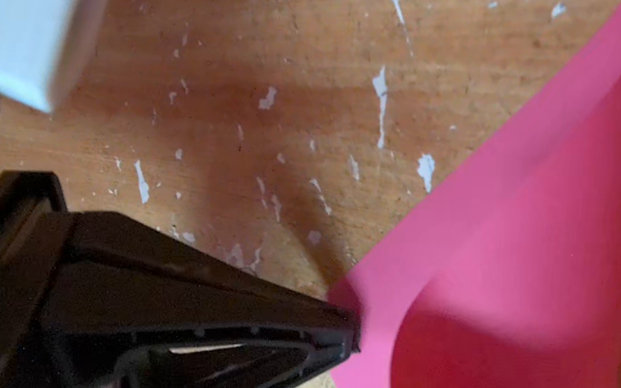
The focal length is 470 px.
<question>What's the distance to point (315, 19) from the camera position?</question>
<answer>0.164 metres</answer>
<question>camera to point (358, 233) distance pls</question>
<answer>0.153 metres</answer>
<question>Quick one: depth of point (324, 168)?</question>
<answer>0.163 metres</answer>
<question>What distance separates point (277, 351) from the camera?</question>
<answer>0.150 metres</answer>
